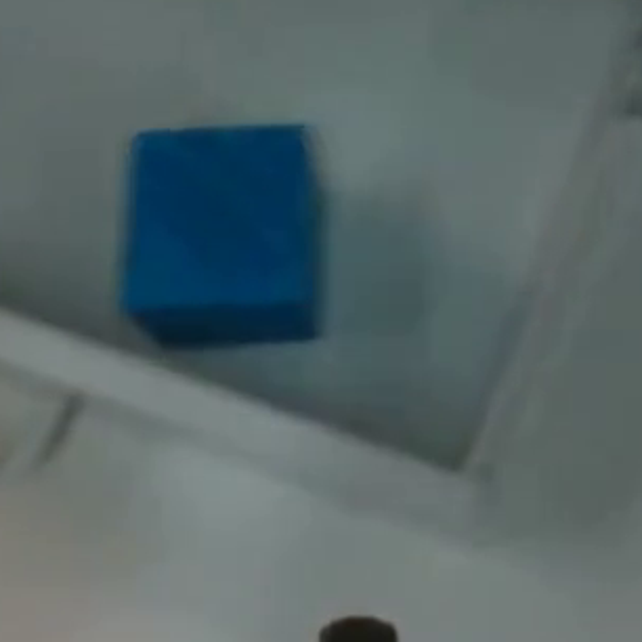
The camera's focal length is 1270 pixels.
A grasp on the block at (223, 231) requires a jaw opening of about 54mm.
